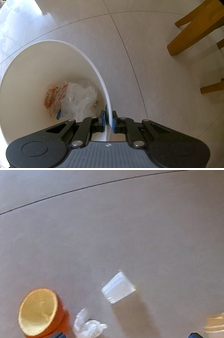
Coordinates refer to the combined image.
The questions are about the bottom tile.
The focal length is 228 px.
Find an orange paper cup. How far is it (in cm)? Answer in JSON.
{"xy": [41, 317], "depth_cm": 34.5}
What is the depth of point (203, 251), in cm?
39.0
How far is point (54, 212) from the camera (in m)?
0.431
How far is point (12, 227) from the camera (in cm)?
43.0
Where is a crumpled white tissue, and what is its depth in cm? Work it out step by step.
Pixel: (87, 329)
Edges: (74, 319), (98, 337)
Span in pixels = sqrt((98 - 74)**2 + (337 - 319)**2) = 30 px
Physical span ~ 5.0 cm
Distance from the camera = focal length * physical span / span in pixels = 228 * 5.0 / 30 = 38.0 cm
